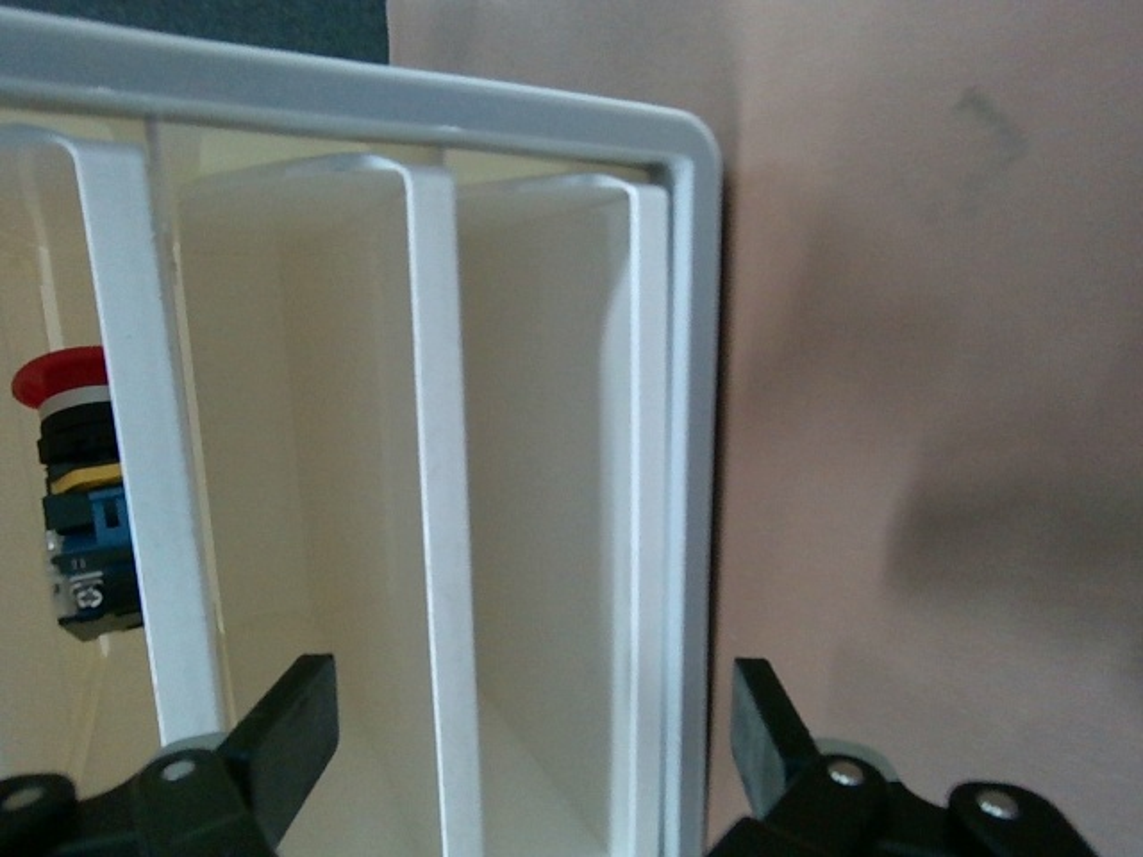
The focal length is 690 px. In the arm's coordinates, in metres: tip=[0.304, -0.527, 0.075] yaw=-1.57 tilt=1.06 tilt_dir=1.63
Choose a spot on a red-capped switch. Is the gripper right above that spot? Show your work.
Red-capped switch: at (72, 491)
Going straight down, the gripper lands at: (784, 624)
Error right in the picture ≈ -0.077 m
Error up in the picture ≈ 0.048 m
Picture right, in the arm's axes = (cos(yaw), sin(yaw)) = (cos(-1.57), sin(-1.57)) = (0.001, -1.000)
Picture up, in the arm's axes = (-sin(yaw), cos(yaw)) = (1.000, 0.001)
Move = error right × picture right + error up × picture up = -0.077 × (0.001, -1.000) + 0.048 × (1.000, 0.001) = (0.048, 0.077) m
New position = tip + move = (0.304, -0.527) + (0.048, 0.077) = (0.352, -0.450) m
Distance to move = √(0.048² + 0.077²) = 0.091 m
Lined up (within 0.02 m)? 0.091 ≥ 0.02, so no
